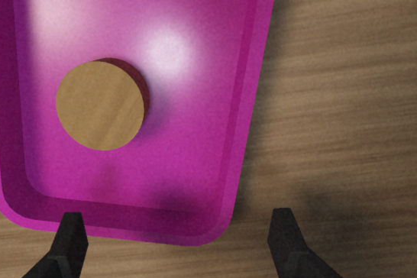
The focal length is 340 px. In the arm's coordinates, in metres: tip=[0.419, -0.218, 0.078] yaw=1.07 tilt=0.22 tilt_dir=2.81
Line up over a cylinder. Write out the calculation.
Cylinder: pixel (102, 103)
Going straight down, the gripper lands at: (180, 171)
Gap right in the picture: about -0.039 m
Gap up in the picture: about 0.051 m
Picture right, in the arm's axes = (cos(yaw), sin(yaw)) = (cos(1.07), sin(1.07)) = (0.480, 0.877)
Picture up, in the arm's axes = (-sin(yaw), cos(yaw)) = (-0.877, 0.480)
Move = gap right * picture right + gap up * picture up = -0.039 * (0.480, 0.877) + 0.051 * (-0.877, 0.480) = (-0.063, -0.010) m
Goal = tip + move = (0.419, -0.218) + (-0.063, -0.010) = (0.356, -0.228) m
Length of the move = sqrt((-0.063)^2 + (-0.010)^2) = 0.064 m
Already lined up (within 0.02 m)? 0.064 >= 0.02, so no
